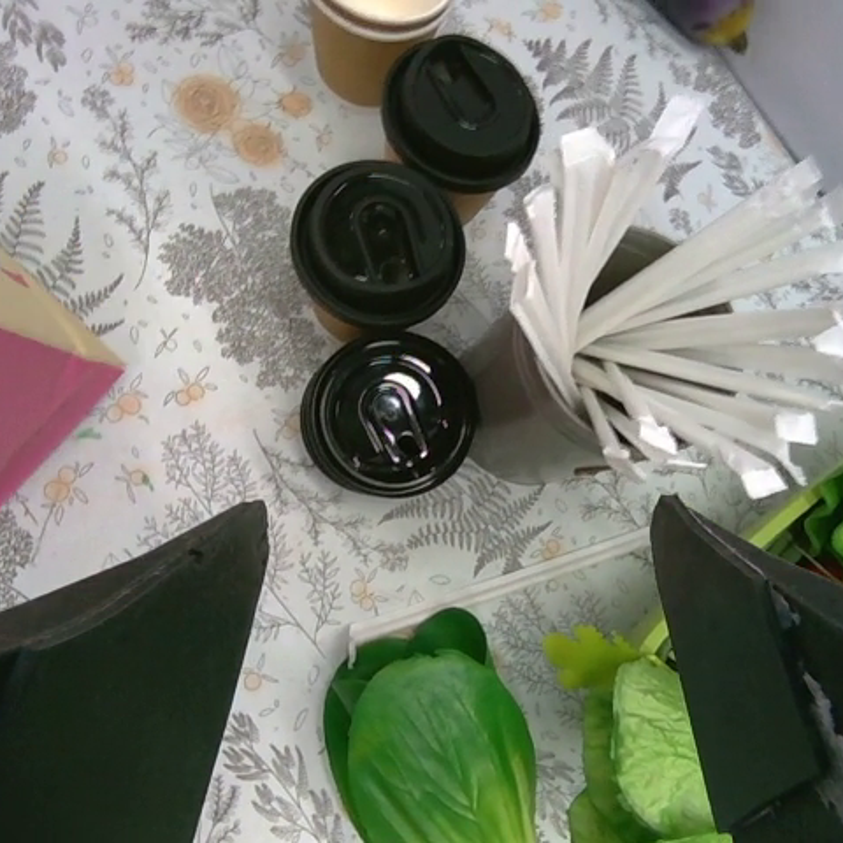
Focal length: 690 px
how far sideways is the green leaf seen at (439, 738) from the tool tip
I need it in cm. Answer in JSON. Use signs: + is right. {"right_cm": -1.2}
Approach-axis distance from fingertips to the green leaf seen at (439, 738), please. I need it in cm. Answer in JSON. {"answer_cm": 2.1}
